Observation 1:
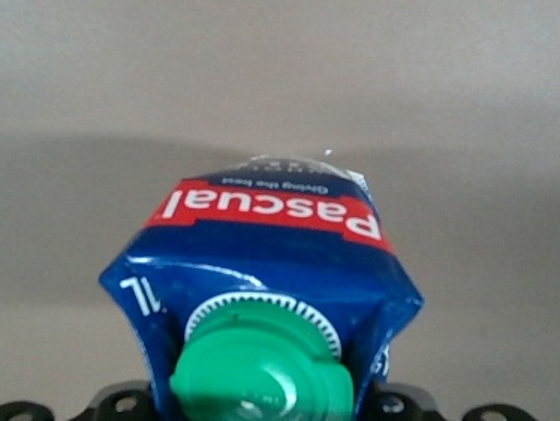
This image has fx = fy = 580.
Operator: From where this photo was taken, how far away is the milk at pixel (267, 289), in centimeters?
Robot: 11.5
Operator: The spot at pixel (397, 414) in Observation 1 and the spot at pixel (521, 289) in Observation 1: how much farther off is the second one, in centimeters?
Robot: 26.7
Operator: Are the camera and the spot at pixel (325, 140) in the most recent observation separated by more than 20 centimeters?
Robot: Yes
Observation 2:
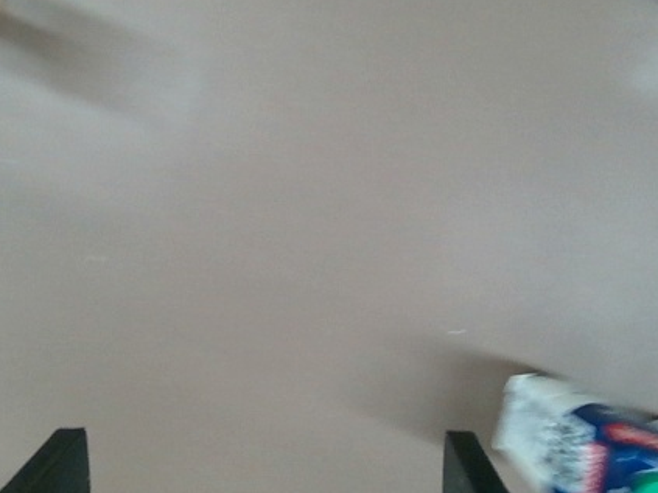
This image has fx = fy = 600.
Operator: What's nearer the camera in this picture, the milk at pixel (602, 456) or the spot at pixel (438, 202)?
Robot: milk at pixel (602, 456)
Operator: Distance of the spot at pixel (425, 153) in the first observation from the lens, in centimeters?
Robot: 35.6
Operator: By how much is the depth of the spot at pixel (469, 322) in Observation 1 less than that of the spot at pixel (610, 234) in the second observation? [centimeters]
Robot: 17.4
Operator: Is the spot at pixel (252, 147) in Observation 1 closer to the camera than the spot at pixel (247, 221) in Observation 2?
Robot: Yes
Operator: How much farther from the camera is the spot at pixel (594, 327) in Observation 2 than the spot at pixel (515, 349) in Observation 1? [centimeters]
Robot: 17.3
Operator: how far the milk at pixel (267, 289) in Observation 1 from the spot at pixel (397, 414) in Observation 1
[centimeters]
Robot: 3.6
